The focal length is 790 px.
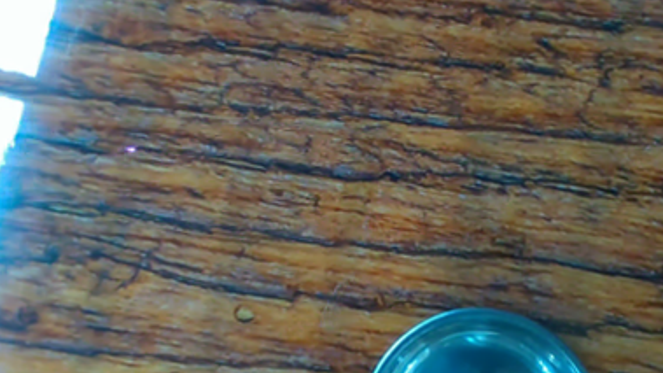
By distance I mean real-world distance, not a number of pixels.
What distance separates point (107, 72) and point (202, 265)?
0.249 ft

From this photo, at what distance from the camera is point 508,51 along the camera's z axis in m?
0.275

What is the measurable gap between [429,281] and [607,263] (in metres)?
0.062

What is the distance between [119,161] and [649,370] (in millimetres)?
198

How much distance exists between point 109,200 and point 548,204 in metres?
0.154

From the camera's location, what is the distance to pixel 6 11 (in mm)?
289

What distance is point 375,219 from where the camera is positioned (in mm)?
276

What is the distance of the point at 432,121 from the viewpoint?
276 millimetres

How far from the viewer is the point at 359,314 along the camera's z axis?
0.900 feet

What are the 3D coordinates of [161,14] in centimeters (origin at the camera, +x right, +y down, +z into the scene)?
(-6.0, -6.1, 28.5)

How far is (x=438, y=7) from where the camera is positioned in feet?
0.911

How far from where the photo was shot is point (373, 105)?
278 millimetres

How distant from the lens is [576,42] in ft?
0.896

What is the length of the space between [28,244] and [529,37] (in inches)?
7.47

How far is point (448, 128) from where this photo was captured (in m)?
0.275

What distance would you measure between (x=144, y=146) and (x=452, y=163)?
108 mm

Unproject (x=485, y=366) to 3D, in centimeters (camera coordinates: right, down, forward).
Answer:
(4.8, 5.7, 24.5)

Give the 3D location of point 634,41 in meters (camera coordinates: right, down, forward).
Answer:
(0.106, -0.051, 0.271)
